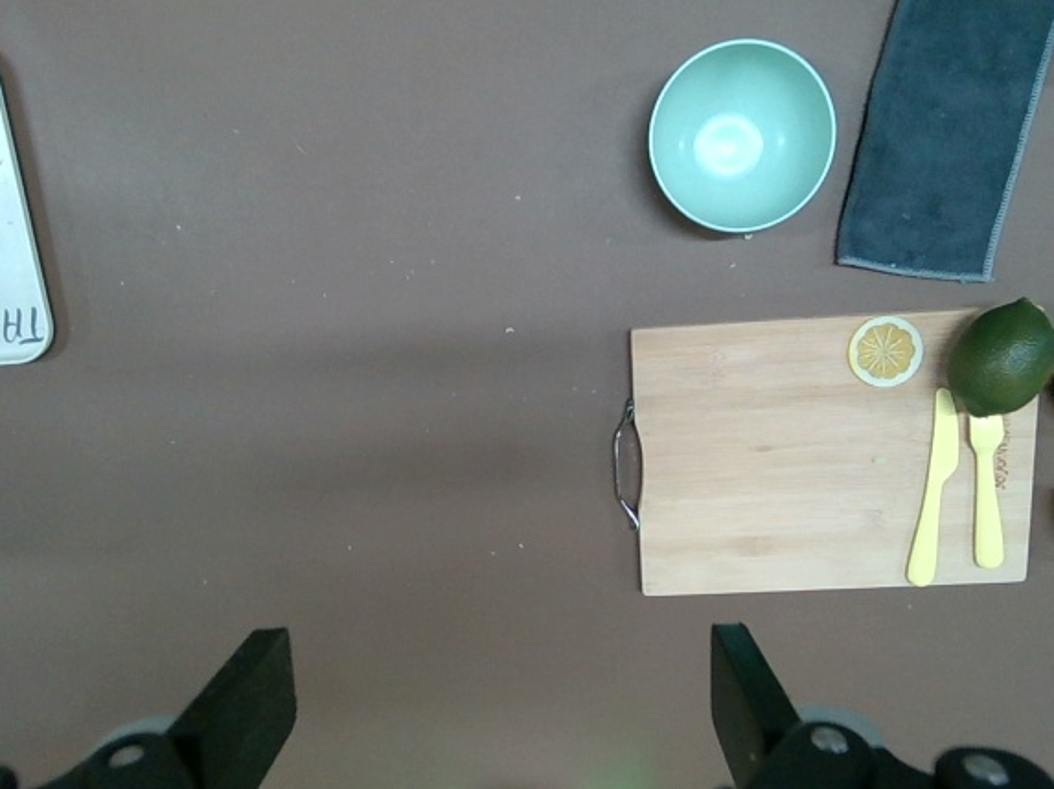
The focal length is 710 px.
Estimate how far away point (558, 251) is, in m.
0.58
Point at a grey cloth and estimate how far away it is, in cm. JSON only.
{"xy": [977, 15], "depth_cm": 52.9}
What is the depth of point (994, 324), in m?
0.52
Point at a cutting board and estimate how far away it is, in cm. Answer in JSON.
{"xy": [786, 466], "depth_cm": 60.0}
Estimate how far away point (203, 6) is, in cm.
55.8
